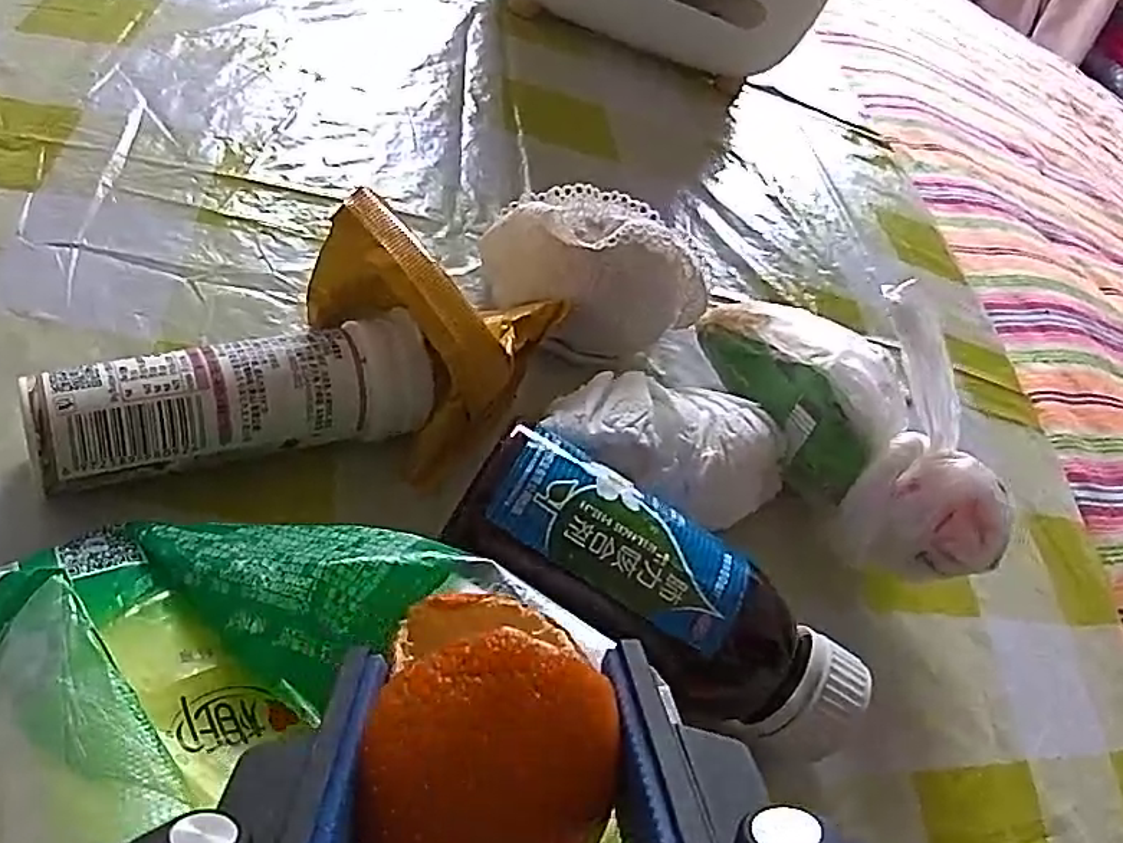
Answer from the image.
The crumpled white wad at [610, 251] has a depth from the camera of 24.7 cm.
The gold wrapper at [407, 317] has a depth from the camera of 22.6 cm.
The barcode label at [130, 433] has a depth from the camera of 19.0 cm.
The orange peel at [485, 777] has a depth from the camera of 9.2 cm.
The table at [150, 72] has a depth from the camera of 32.3 cm.
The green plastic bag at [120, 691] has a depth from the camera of 14.2 cm.
